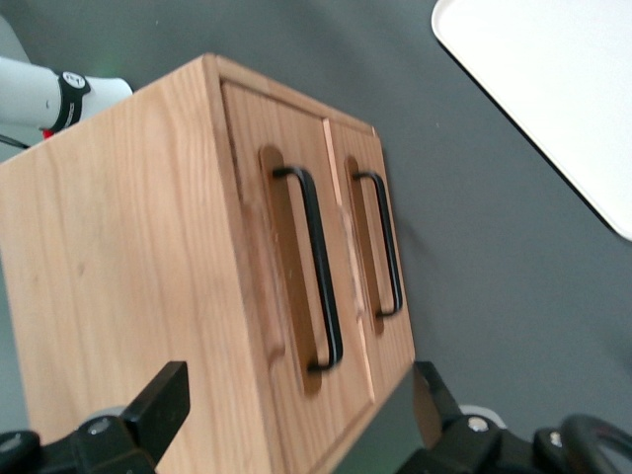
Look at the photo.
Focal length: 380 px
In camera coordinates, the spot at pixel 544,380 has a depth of 47.1 centimetres.
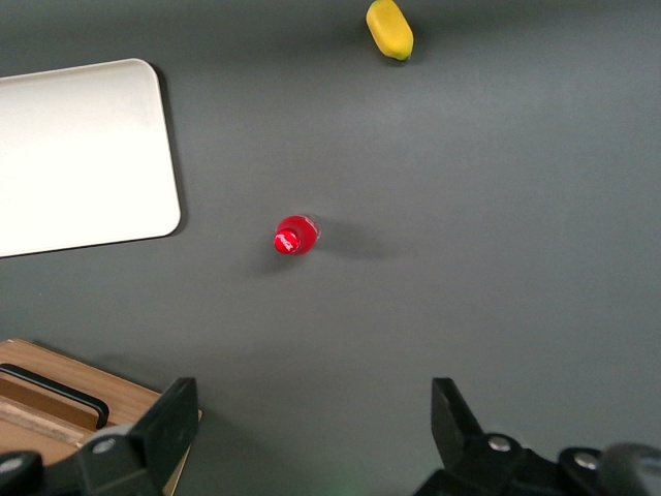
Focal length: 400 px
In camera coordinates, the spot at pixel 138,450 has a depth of 10.7 centimetres.
